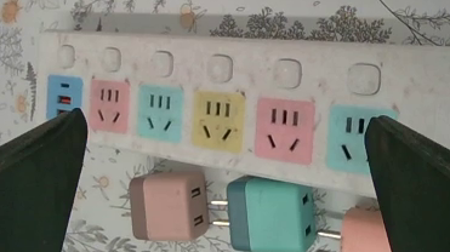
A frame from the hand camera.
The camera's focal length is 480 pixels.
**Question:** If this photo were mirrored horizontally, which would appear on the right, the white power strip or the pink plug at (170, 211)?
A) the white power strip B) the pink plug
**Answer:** B

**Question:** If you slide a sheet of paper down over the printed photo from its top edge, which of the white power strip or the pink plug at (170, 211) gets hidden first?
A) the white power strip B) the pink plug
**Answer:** A

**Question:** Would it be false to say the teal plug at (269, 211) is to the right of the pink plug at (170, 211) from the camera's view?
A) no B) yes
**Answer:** A

